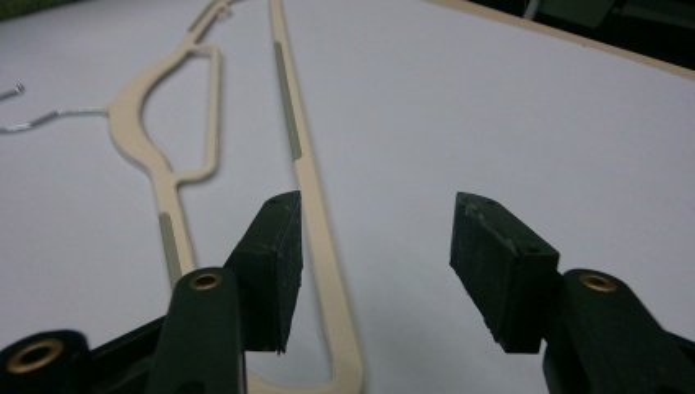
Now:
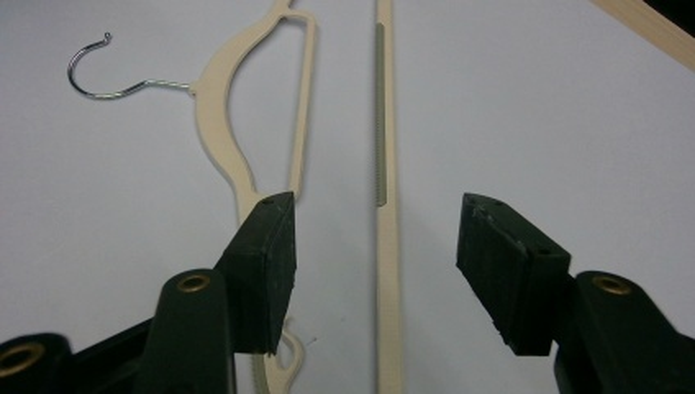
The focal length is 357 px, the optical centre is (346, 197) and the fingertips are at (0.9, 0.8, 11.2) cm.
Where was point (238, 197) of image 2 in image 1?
[154, 180]
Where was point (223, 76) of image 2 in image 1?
[135, 97]
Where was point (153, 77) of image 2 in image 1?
[66, 110]
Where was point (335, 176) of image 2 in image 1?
[250, 149]
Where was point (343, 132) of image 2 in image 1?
[254, 117]
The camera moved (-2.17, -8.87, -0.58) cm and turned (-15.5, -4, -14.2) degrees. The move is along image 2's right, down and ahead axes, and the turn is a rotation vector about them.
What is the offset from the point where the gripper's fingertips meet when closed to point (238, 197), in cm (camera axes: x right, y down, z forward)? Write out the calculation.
Match in image 1: (154, 180)
Lens distortion: small
Without the rotation = (154, 180) rotated by (15.5, 4, 14.2) degrees = (196, 36)
Parallax in y = 36 - 197 = -161 px
Pixels from centre = 36 - 197 = -161 px
Depth = (focal length * move down - pixels from centre * move ahead) / parallax = (357 * (-8.87) - (-161) * (-0.58)) / (-161) = (-3166.59 - 93.38) / (-161) = -3259.97 / (-161) = 20.2 cm
Right of the camera = (x - centre x) * depth / focal length = (238 - 346) * 20.2 / 357 = -6.1 cm
Down from the camera = (y - centre y) * depth / focal length = (197 - 197) * 20.2 / 357 = 0.0 cm
Offset = (right, down, depth) - fingertips = (-6.1, 0.0, 20.2) - (0.9, 0.8, 11.2) = (-7.0, -0.8, 9.0) cm
Is that point where the fingertips would close? no
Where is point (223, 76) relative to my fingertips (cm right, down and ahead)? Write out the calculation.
Match in image 1: (135, 97)
Lens distortion: small
Without the rotation = (135, 97) rotated by (15.5, 4, 14.2) degrees = (186, -65)
Parallax in y = -65 - 76 = -141 px
Pixels from centre = -65 - 197 = -262 px
Depth = (focal length * move down - pixels from centre * move ahead) / parallax = (357 * (-8.87) - (-262) * (-0.58)) / (-141) = (-3166.59 - 151.96) / (-141) = -3318.55 / (-141) = 23.5 cm
Right of the camera = (x - centre x) * depth / focal length = (223 - 346) * 23.5 / 357 = -8.1 cm
Down from the camera = (y - centre y) * depth / focal length = (76 - 197) * 23.5 / 357 = -8.0 cm
Offset = (right, down, depth) - fingertips = (-8.1, -8.0, 23.5) - (0.9, 0.8, 11.2) = (-9.0, -8.8, 12.3) cm
Is that point where the fingertips would close? no
